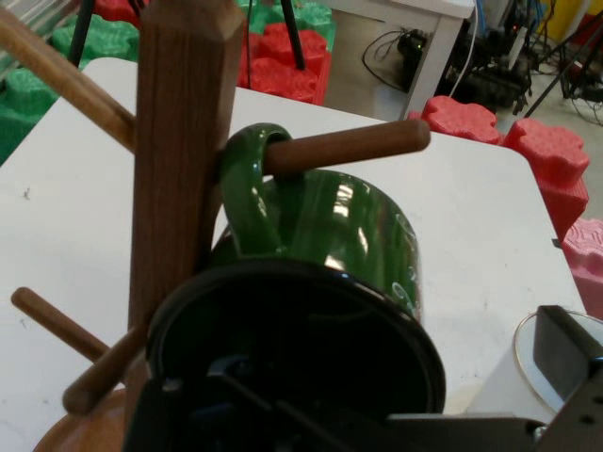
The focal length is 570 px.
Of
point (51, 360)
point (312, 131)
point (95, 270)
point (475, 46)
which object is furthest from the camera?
point (475, 46)

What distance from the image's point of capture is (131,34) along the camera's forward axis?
0.970 metres

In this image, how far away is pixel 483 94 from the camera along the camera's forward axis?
202.3 centimetres

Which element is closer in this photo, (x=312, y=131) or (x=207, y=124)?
(x=207, y=124)

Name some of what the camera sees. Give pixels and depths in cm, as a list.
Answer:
- post (179,140): 15.9 cm
- peg (350,146): 15.5 cm

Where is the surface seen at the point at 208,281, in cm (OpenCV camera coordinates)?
(-2.6, 1.5, 15.7)

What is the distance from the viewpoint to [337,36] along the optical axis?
2446mm

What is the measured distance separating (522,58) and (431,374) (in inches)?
85.44

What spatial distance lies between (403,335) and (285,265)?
0.037m

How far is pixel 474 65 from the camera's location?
203.4 centimetres

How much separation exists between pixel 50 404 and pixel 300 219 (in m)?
0.299

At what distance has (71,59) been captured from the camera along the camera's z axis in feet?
2.584

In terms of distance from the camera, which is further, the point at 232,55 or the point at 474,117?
the point at 474,117

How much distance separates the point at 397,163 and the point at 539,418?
0.408 m

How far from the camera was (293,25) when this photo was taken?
0.921 m

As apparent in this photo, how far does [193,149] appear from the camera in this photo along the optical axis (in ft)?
0.523

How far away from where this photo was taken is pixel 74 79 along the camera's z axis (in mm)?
165

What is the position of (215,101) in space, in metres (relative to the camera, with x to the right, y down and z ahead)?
(-0.023, -0.033, 0.150)
